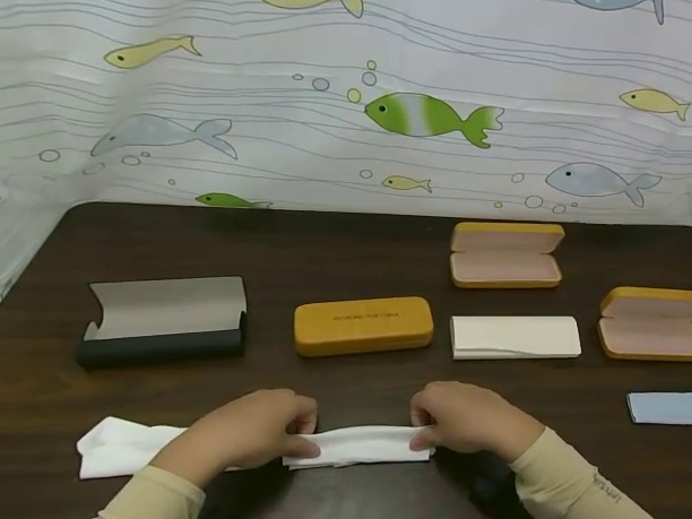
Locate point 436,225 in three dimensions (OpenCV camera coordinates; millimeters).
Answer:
(141, -60, 822)

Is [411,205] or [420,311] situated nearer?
[420,311]

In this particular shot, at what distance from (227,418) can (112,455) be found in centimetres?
14.8

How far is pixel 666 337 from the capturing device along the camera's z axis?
1.993 ft

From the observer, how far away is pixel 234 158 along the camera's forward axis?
0.78 m

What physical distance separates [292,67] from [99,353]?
412 mm

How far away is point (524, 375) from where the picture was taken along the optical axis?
61.1 cm

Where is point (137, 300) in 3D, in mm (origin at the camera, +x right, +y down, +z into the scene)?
(-236, 54, 704)

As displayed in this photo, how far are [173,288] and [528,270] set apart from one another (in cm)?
46.5

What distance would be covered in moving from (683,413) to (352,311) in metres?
0.42

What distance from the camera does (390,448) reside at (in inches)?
21.36

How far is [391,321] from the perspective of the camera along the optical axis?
64.5 cm

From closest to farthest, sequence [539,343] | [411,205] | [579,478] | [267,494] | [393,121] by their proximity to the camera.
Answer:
[579,478]
[267,494]
[539,343]
[393,121]
[411,205]

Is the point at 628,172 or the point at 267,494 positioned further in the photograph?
the point at 628,172

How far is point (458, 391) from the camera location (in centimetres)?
50.4

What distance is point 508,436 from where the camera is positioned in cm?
43.7

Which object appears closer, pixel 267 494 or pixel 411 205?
pixel 267 494

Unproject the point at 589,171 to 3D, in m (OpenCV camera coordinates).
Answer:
(0.346, -0.142, 0.699)

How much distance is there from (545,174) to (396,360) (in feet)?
1.18

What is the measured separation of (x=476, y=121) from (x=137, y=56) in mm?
373

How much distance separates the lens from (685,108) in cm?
58.5

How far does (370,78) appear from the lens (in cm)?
65.2

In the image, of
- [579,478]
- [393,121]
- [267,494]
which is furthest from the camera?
[393,121]
